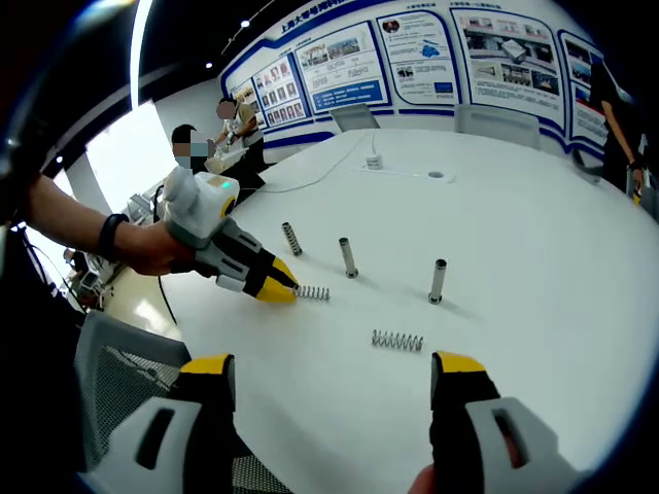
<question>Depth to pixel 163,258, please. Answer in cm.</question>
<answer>About 18.4cm from the camera.</answer>
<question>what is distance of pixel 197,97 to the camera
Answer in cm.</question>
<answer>Approximately 286.2cm.</answer>
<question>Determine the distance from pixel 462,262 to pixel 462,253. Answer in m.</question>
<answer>I get 0.018m.</answer>
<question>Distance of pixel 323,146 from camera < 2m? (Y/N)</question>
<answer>Y</answer>
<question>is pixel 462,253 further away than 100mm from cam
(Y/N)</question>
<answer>Y</answer>
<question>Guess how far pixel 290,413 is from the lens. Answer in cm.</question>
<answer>The camera is 16.6cm from pixel 290,413.</answer>
